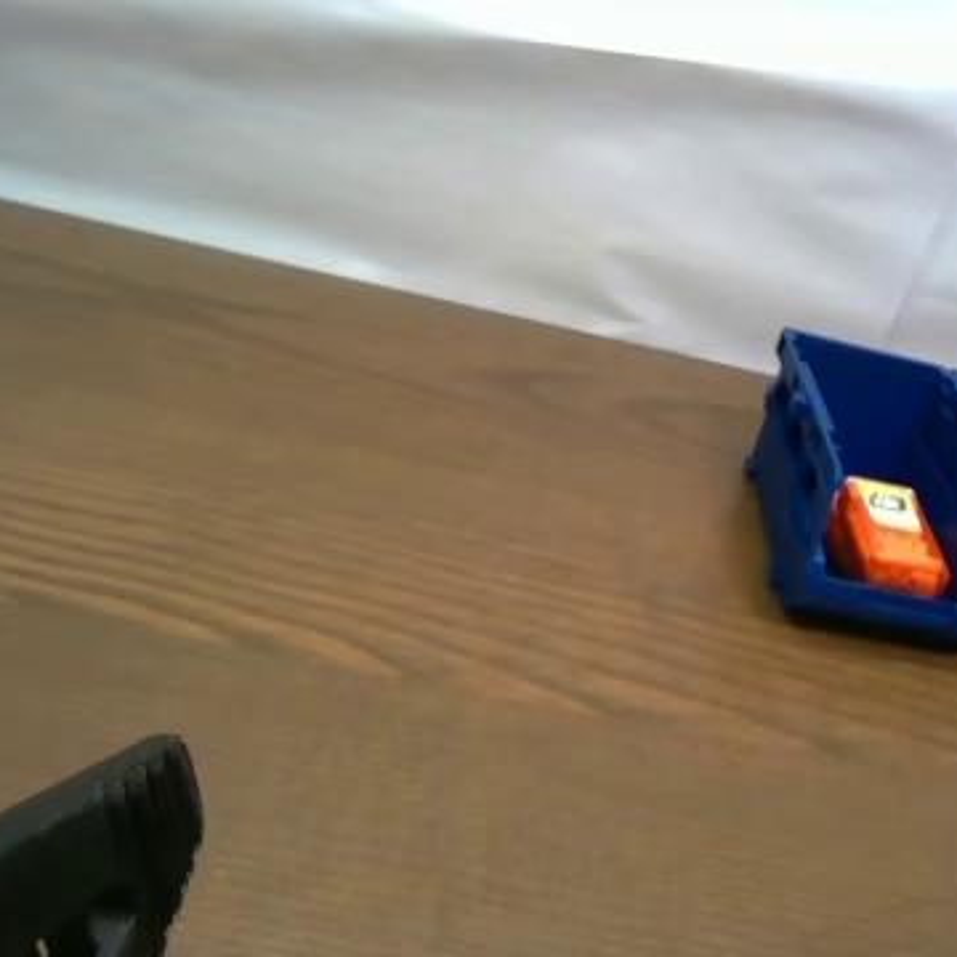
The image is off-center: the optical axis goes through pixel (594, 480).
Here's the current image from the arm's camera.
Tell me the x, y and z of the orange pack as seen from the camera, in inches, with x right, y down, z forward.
(5.2, 1.0, 15.3)
